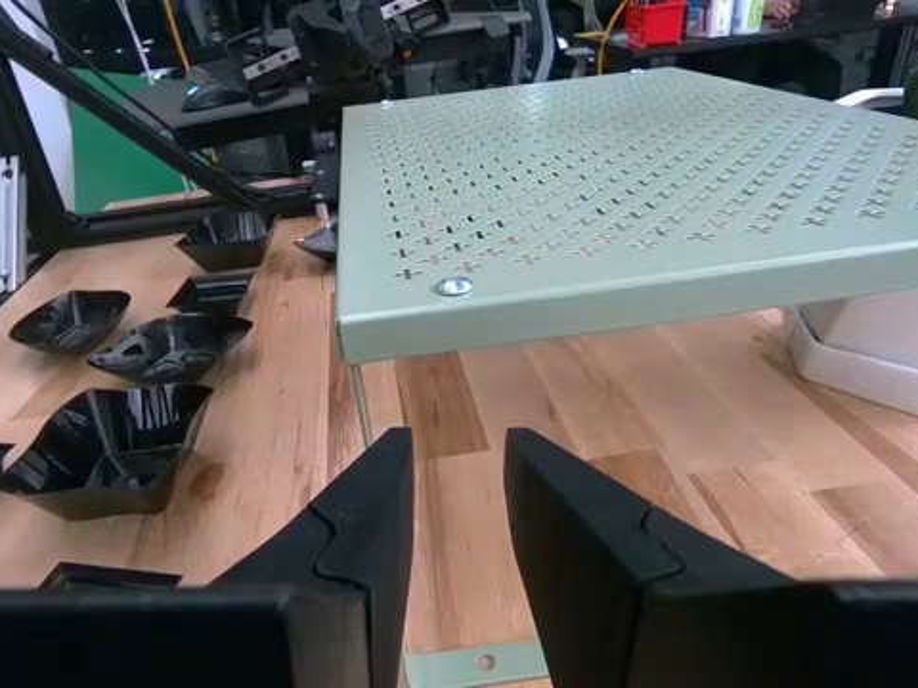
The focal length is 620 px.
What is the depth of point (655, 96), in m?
0.352
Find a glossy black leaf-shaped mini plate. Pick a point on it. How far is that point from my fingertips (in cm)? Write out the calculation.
Where the fingertips would meet: pixel (467, 449), depth ≈ 10.9 cm
Glossy black leaf-shaped mini plate: pixel (71, 323), depth ≈ 50.1 cm
Ahead = object depth - fingertip depth = 50.1 - 10.9 = 39.2 cm
Right of the fingertips ≈ -28.4 cm
Down from the fingertips ≈ -3.5 cm
Straight-line distance = √(ahead² + right² + down²) = √(39.2² + (-28.4)² + (-3.5)²) = 48.5 cm
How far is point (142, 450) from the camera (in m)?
0.351
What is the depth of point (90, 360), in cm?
42.6
